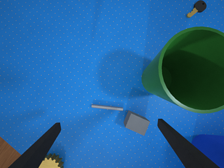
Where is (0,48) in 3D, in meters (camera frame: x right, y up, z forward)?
(-0.206, 0.065, 0.183)

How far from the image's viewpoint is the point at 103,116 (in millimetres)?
177

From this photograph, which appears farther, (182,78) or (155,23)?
(155,23)

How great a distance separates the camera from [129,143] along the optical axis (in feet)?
0.572

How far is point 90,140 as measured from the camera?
175 millimetres

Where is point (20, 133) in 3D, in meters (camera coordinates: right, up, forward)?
(-0.162, -0.087, 0.175)

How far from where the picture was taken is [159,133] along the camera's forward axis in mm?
175

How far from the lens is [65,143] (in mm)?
174

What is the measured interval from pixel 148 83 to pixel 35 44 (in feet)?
0.693

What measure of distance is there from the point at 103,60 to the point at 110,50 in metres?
0.023

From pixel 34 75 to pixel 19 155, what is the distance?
1.014m

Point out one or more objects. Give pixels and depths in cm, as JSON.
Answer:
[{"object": "cup", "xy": [189, 70], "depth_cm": 14.0}, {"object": "block", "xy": [136, 123], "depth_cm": 15.3}, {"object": "gear", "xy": [51, 161], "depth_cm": 16.2}, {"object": "key", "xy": [197, 8], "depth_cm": 18.3}]

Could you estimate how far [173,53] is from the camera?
0.134 m

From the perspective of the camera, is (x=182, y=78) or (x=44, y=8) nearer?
(x=182, y=78)

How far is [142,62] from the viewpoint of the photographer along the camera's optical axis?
182mm

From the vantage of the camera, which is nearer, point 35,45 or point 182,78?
point 182,78

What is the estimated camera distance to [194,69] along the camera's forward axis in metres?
0.133

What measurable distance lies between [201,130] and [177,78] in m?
0.106
